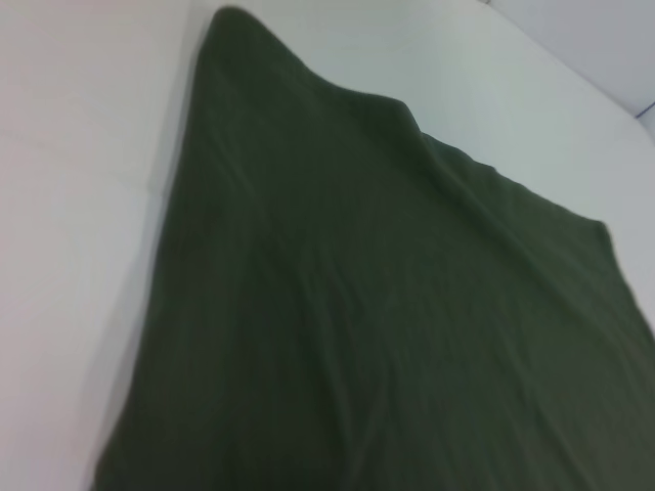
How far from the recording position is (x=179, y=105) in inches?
13.73

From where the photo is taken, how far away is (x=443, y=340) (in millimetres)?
374

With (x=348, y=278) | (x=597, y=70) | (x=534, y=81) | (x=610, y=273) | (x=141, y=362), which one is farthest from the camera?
(x=597, y=70)

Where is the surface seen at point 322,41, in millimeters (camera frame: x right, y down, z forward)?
(2, -167, 501)

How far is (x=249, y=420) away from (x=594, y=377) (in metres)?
0.31

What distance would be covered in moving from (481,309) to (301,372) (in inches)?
6.88

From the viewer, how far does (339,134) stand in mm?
429

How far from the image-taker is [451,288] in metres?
0.41

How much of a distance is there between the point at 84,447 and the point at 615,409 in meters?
0.38

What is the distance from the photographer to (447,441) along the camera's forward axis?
1.069 feet

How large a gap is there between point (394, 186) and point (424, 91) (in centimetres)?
17.3

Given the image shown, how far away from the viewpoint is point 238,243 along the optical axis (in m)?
0.31

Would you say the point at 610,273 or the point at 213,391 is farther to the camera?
the point at 610,273

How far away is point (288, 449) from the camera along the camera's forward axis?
26.2 centimetres

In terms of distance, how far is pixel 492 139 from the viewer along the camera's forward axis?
0.61 m

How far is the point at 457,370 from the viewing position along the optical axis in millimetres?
365

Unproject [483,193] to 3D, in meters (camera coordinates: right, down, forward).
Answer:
(0.135, -0.046, 0.518)

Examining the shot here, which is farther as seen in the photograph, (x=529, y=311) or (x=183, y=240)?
(x=529, y=311)

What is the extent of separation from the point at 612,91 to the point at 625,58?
6.1 cm

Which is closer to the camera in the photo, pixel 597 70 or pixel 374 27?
pixel 374 27

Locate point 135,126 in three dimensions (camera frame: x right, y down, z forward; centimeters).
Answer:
(-9.4, -6.3, 31.9)

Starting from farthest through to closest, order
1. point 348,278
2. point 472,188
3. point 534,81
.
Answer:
point 534,81, point 472,188, point 348,278

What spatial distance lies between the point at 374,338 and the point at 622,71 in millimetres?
840
